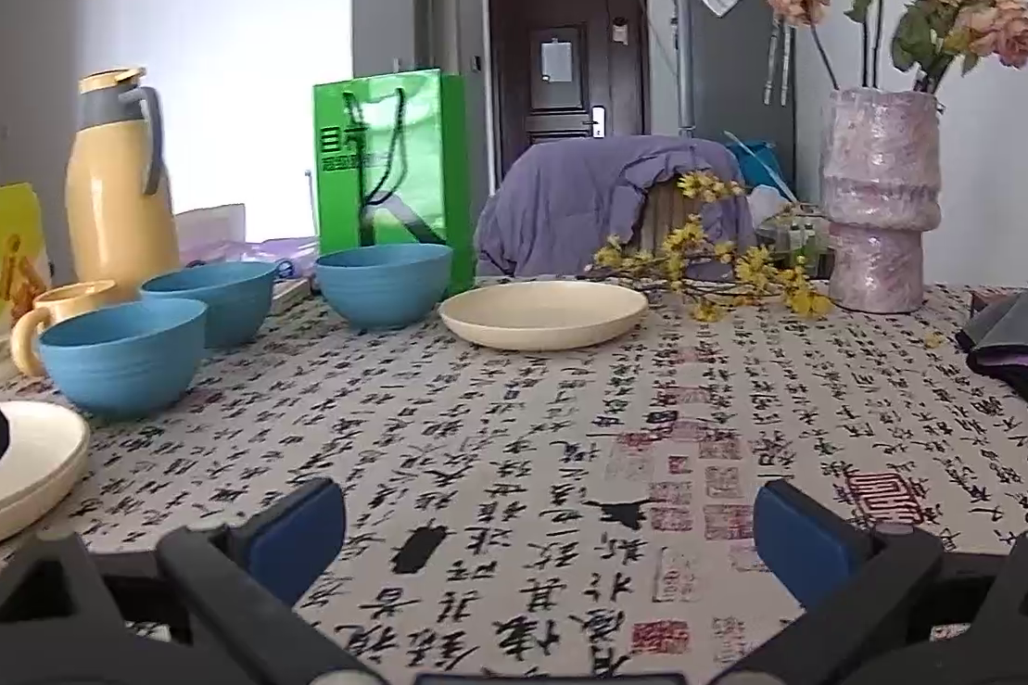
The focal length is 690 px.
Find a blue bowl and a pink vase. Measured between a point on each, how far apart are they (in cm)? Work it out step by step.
Blue bowl: pixel (392, 285), depth ≈ 65.4 cm
Pink vase: pixel (882, 143), depth ≈ 64.0 cm
Difference in the image plane ≈ 51.6 cm
Depth difference = 65.4 - 64.0 = 1.4 cm
Total distance = √(difference in the image plane² + depth difference²) = √(51.6² + 1.4²) = 51.6 cm
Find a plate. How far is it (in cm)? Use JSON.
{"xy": [47, 436], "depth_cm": 37.9}
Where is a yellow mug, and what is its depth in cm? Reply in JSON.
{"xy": [47, 302], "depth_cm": 54.8}
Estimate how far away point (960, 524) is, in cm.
29.7
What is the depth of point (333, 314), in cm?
75.1
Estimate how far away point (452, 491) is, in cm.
36.6
